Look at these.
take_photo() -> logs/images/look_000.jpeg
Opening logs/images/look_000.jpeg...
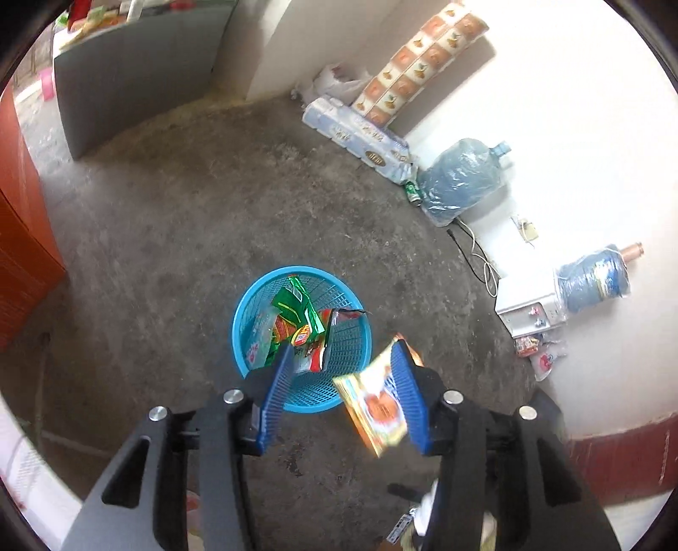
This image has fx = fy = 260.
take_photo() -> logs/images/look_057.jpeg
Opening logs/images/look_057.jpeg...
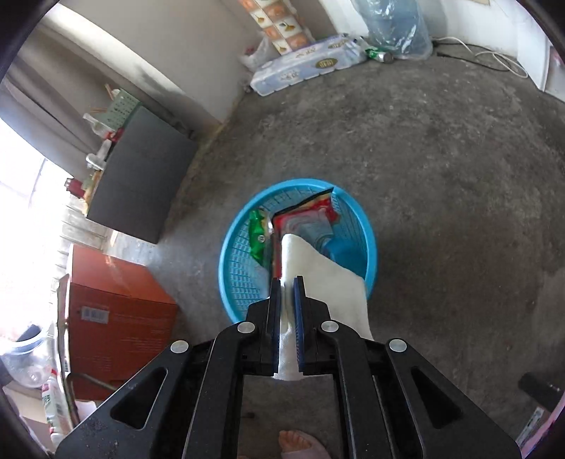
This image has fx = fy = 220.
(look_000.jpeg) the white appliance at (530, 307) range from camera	102.7 cm.
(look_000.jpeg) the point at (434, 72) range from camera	68.8 cm.
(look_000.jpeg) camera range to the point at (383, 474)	61.5 cm.
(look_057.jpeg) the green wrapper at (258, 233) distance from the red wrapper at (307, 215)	6.9 cm.
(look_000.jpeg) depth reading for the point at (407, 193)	105.8 cm.
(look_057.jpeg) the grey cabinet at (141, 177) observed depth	77.9 cm.
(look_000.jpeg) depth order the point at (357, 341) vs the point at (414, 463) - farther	The point at (414, 463).
